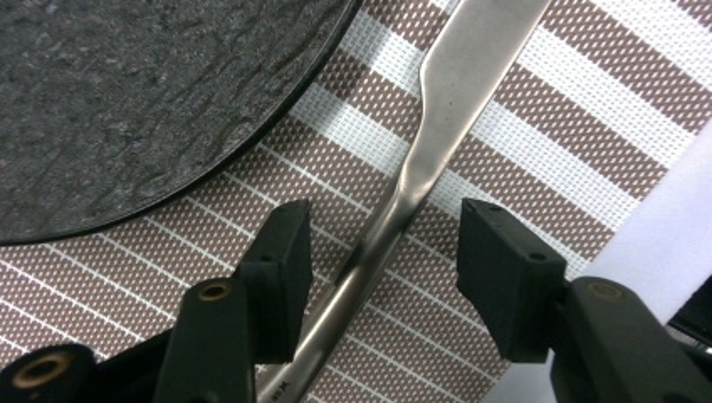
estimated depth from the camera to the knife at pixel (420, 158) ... 11 centimetres
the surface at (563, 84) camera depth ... 10 centimetres
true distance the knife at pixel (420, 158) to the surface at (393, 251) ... 3 centimetres
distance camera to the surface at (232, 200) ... 11 centimetres
